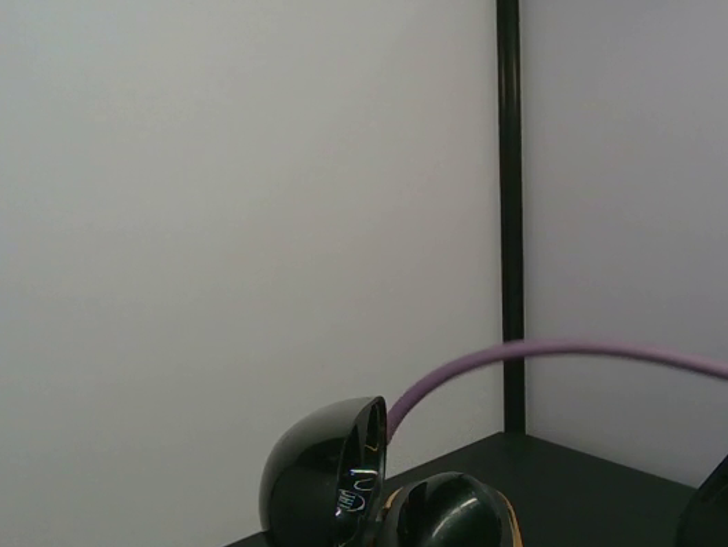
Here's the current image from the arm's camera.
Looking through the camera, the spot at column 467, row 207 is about 0.989 m away.
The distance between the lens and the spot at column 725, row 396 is 0.773 m.
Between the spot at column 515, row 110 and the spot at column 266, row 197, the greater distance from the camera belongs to the spot at column 515, row 110.
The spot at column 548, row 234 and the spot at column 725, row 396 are 0.375 m apart.
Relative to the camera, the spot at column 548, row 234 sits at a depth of 0.995 m.
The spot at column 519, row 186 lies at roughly 1.022 m from the camera.
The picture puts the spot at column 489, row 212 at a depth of 1.022 m.
